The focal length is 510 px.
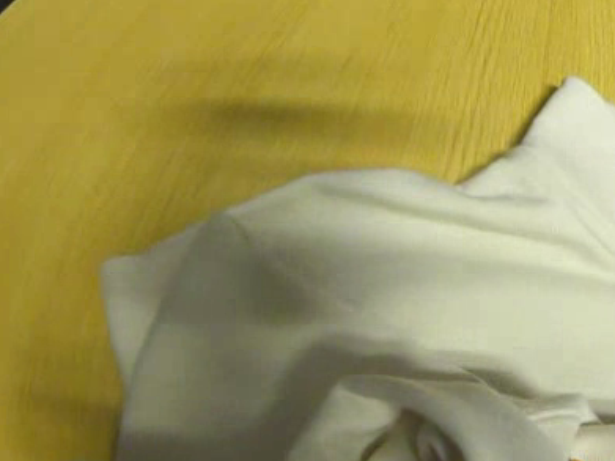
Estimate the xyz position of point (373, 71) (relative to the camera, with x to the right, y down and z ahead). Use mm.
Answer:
(31, -99, 268)

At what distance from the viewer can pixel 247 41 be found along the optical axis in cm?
29.6

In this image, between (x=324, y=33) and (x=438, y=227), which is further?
(x=324, y=33)

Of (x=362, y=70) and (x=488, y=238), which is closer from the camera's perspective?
(x=488, y=238)

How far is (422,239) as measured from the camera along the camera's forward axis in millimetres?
194

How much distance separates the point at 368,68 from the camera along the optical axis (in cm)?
27.0

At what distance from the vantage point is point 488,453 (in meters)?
0.10

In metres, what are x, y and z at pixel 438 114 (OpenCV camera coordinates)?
(0.064, -0.068, 0.248)

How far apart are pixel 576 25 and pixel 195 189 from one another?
0.842ft

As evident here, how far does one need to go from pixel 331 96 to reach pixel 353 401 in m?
0.18

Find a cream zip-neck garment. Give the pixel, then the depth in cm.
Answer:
(412, 283), 18.5 cm

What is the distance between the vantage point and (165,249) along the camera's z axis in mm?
206

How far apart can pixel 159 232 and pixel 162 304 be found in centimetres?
5.7

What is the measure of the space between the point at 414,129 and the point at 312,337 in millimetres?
131

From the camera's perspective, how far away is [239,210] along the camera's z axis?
0.21 m

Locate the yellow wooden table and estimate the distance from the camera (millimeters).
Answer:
(239, 47), 294 millimeters

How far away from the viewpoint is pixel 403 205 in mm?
199

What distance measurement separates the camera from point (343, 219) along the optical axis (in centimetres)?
20.0

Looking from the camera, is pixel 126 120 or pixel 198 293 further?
pixel 126 120
